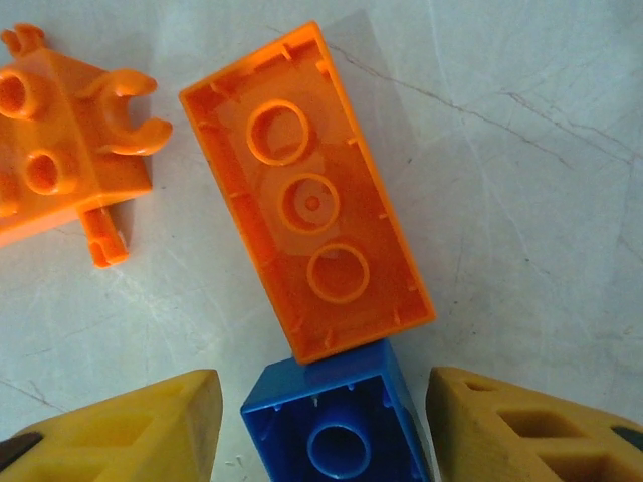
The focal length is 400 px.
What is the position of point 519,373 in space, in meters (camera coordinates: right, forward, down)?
(0.049, 0.094, 0.031)

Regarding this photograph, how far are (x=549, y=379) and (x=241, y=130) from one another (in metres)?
0.091

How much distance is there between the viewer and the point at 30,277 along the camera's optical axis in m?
0.111

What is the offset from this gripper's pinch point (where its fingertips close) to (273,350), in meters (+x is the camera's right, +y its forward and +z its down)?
(-0.013, 0.010, -0.007)

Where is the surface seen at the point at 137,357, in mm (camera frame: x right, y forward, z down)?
(-50, 110, 32)

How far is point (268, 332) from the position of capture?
0.102m

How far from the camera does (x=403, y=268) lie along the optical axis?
82 mm

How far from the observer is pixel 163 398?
0.076m

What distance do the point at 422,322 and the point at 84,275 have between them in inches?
3.55

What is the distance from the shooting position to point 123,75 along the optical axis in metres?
0.083

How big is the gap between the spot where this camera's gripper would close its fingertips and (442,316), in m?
0.033

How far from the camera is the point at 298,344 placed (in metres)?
0.087

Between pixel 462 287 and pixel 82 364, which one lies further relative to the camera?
pixel 82 364

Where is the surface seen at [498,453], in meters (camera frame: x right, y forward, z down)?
(0.027, 0.059, 0.032)

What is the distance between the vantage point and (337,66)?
0.089 m

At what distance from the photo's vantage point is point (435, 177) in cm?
8.9

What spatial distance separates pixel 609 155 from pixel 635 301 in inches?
1.31

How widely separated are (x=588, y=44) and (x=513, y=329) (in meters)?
0.063

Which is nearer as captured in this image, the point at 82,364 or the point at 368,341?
the point at 368,341

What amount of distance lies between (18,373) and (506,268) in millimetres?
140

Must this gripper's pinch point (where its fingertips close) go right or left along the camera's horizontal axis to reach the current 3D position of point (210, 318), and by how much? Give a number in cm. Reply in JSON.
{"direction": "left", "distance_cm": 3.0}

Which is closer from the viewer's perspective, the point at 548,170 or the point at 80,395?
the point at 548,170

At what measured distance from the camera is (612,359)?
9.0 centimetres

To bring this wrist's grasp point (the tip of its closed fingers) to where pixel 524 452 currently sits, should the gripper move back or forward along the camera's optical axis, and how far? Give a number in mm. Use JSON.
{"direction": "back", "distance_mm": 36}
